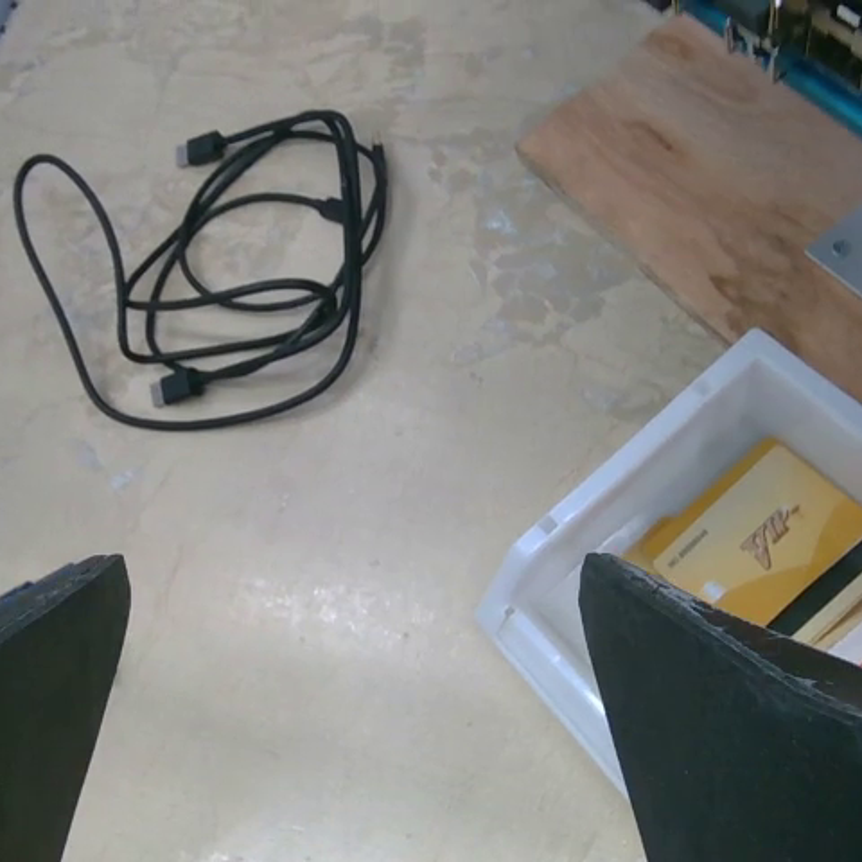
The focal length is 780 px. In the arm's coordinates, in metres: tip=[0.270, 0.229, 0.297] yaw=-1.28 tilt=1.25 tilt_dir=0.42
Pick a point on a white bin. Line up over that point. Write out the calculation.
White bin: at (760, 395)
Where the gripper would land: (548, 695)
Error right in the picture ≈ 0.110 m
Error up in the picture ≈ 0.123 m
Picture right, in the arm's axes = (cos(yaw), sin(yaw)) = (cos(-1.28), sin(-1.28)) = (0.287, -0.958)
Picture up, in the arm's axes = (-sin(yaw), cos(yaw)) = (0.958, 0.287)
Move = error right × picture right + error up × picture up = 0.110 × (0.287, -0.958) + 0.123 × (0.958, 0.287) = (0.149, -0.070) m
Goal = tip + move = (0.270, 0.229) + (0.149, -0.070) = (0.419, 0.159) m
Length of the move = √(0.149² + (-0.070)²) = 0.165 m
Lined up before moving (within 0.02 m)? 0.165 ≥ 0.02, so no
